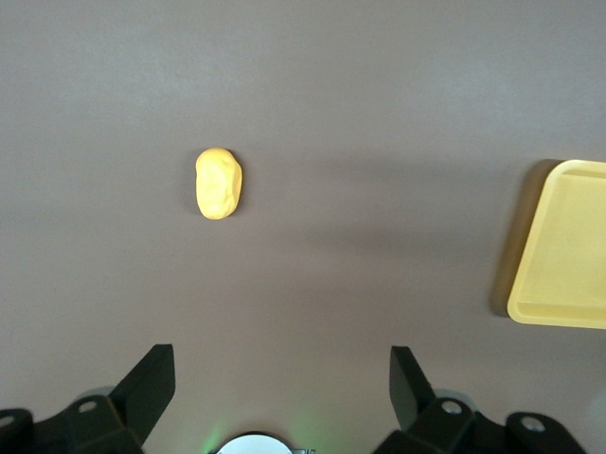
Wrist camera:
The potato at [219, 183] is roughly 6 cm across.
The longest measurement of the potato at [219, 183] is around 9 cm.
